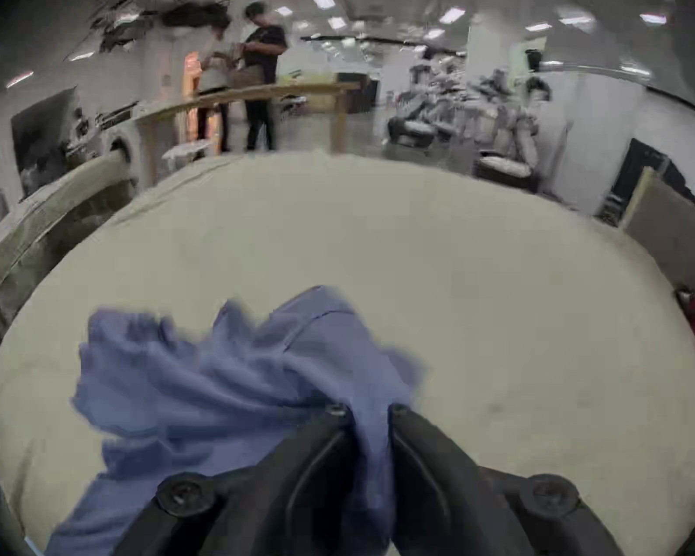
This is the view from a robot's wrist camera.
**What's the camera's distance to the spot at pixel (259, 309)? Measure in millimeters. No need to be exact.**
283 mm

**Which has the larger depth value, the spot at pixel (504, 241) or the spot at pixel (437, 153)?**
the spot at pixel (437, 153)

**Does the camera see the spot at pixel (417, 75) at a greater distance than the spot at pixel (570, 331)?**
yes

